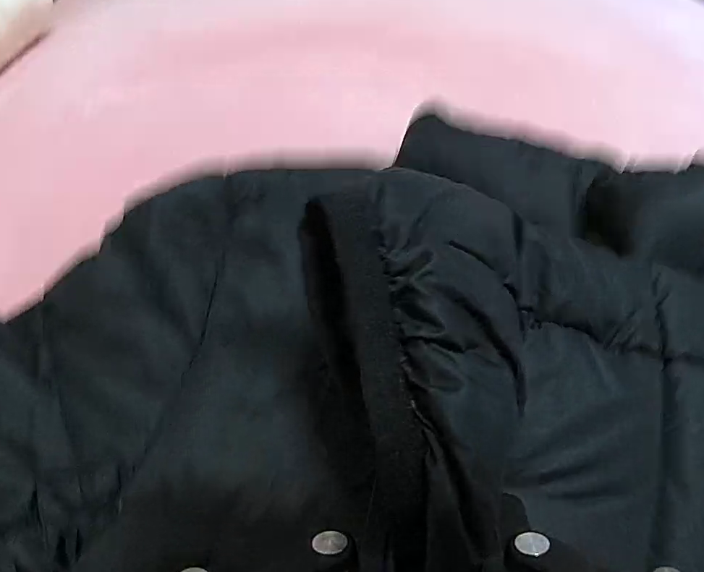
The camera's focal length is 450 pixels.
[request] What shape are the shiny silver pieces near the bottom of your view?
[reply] They look like flat ovals or rounds.
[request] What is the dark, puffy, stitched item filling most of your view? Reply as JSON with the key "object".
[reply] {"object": "puffer jacket"}
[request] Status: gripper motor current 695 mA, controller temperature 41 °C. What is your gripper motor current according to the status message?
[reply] 695 mA
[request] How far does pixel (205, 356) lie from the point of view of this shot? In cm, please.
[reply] Looking through the camera, pixel (205, 356) is about 16.5 cm away.
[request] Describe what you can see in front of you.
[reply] A black padded garment fills the lower part of the view, with gathered fabric along a dark band near the middle. Behind it is a plain pink surface. A few shiny round metal pieces show along the bottom edge.
